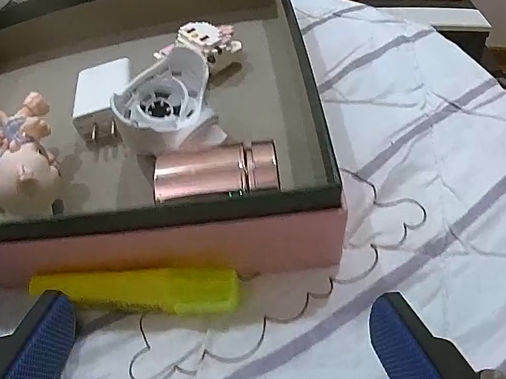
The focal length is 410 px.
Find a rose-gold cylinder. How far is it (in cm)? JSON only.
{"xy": [214, 173], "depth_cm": 16.6}
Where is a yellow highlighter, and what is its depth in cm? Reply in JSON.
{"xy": [137, 289], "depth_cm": 17.4}
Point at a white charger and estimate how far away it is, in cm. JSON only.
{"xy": [99, 103], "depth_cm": 24.2}
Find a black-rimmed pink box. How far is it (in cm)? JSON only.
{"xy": [108, 247], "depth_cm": 16.7}
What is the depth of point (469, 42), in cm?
81.1
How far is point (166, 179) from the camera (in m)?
0.169
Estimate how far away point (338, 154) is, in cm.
21.9
